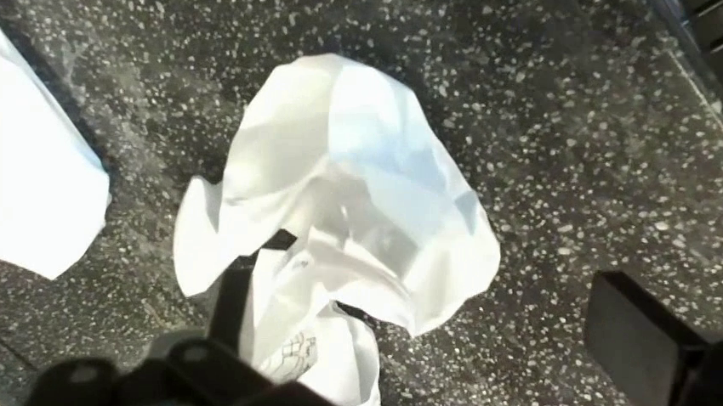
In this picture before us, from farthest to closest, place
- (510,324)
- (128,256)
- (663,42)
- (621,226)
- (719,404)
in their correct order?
(128,256) > (510,324) > (621,226) > (663,42) > (719,404)

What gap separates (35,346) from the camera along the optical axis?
0.379 meters

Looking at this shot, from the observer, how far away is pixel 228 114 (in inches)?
9.40

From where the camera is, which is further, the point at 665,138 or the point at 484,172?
the point at 484,172

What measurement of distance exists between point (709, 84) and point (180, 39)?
0.567ft

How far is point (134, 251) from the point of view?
0.300m

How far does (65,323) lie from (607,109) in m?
0.312

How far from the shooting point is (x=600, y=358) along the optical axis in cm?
16.0

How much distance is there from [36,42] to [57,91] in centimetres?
2.2

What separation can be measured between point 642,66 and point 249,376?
0.149m

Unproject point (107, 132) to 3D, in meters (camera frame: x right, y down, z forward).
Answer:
(-0.110, -0.030, 0.262)

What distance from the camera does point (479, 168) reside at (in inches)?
8.78

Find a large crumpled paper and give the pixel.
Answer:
(369, 175)

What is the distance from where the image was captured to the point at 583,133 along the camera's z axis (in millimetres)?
206

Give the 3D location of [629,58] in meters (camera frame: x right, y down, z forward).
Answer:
(0.077, -0.042, 0.190)

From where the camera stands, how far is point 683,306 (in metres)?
0.232

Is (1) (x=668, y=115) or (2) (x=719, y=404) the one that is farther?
(1) (x=668, y=115)

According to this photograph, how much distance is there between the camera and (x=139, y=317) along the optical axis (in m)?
0.331
